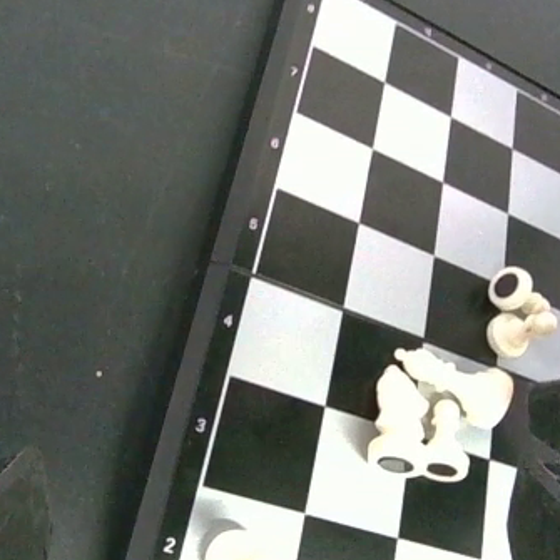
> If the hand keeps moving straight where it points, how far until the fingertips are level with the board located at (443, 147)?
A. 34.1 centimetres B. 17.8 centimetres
B. 17.8 centimetres
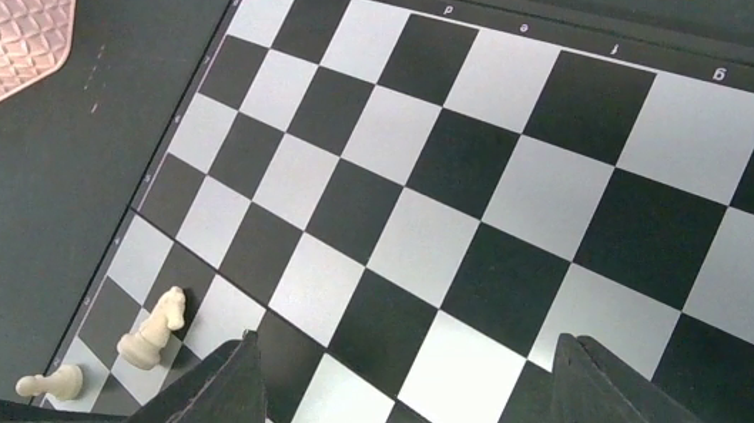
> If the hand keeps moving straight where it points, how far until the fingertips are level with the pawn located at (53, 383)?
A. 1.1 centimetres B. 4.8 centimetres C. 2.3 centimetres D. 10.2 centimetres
D. 10.2 centimetres
